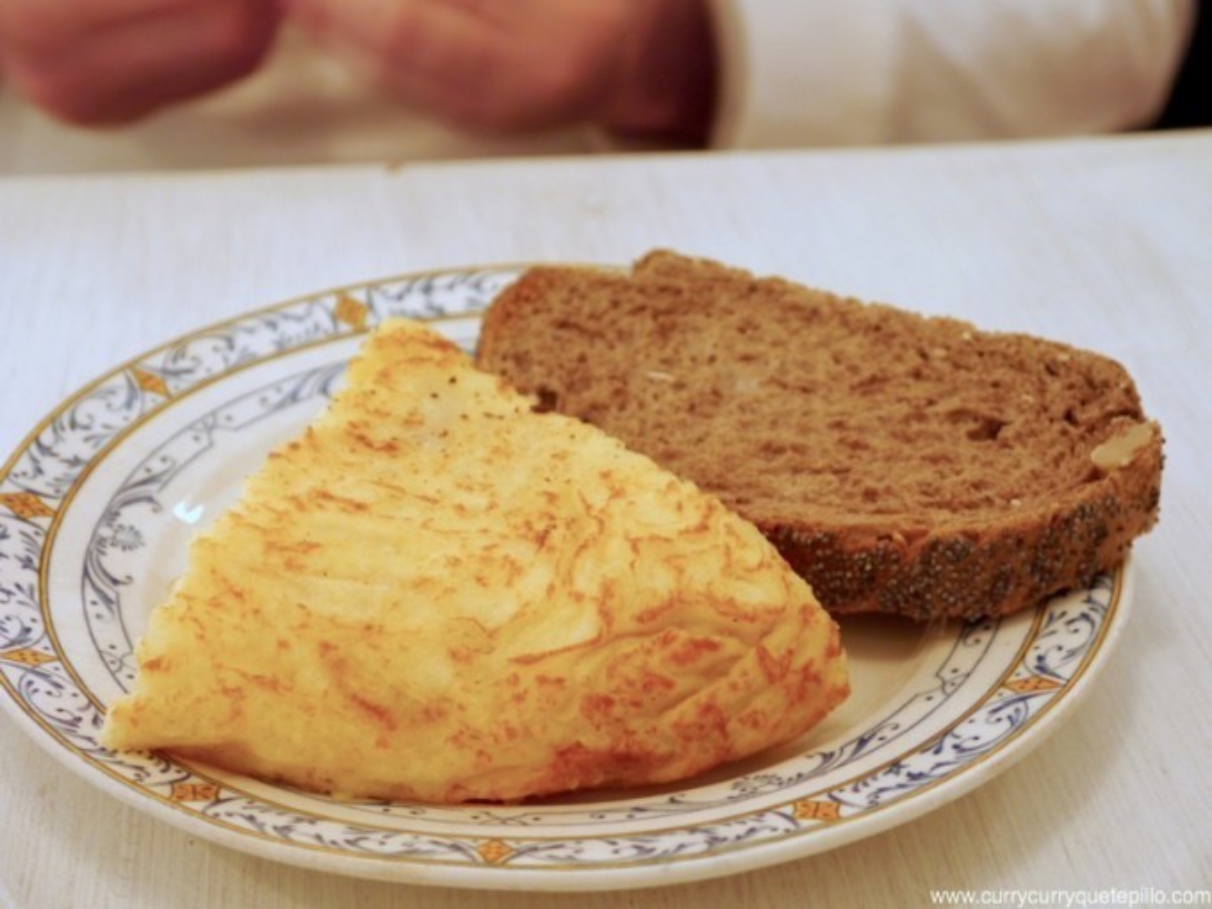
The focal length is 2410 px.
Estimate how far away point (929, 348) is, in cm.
45.0
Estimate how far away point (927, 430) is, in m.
0.430
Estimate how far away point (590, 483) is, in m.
0.377
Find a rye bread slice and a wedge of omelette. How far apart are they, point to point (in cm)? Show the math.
Rye bread slice: pixel (847, 428), depth ≈ 43.2 cm
Wedge of omelette: pixel (473, 608), depth ≈ 35.2 cm
Difference in the image plane ≈ 6.8 cm
Depth difference = 43.2 - 35.2 = 8.0 cm
Straight-line distance = sqrt(difference in the image plane^2 + depth difference^2) = sqrt(6.8^2 + 8.0^2) = 10.5 cm
